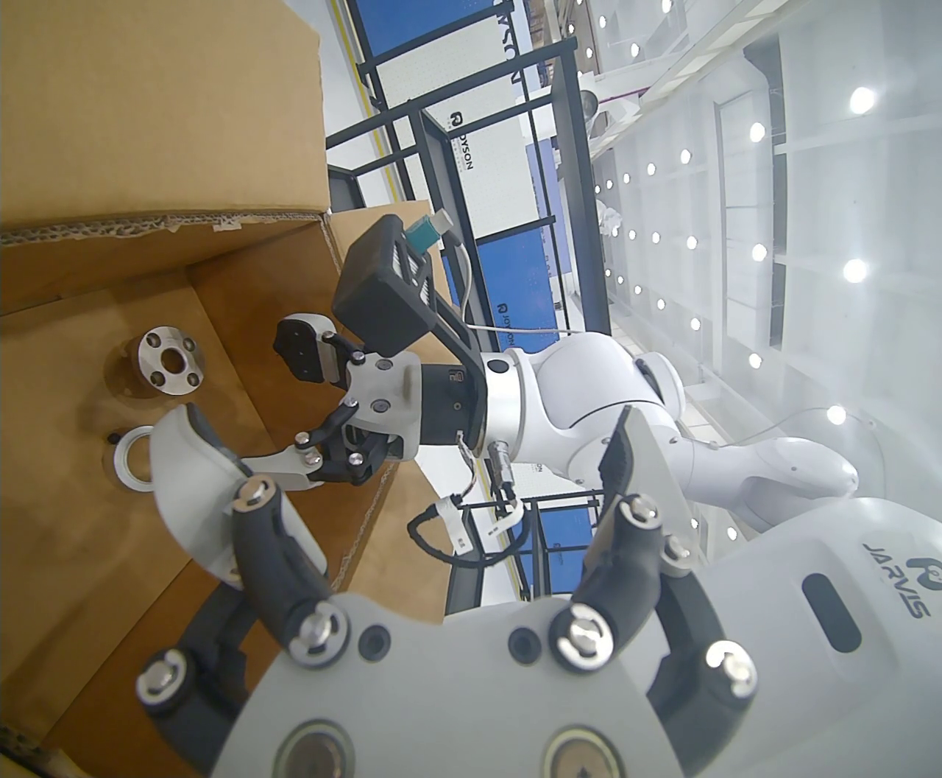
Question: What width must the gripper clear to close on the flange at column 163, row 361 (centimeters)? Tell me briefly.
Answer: Somewhere near 4.7 cm.

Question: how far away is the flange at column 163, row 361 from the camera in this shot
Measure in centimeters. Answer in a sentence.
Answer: It's 27.1 cm away.

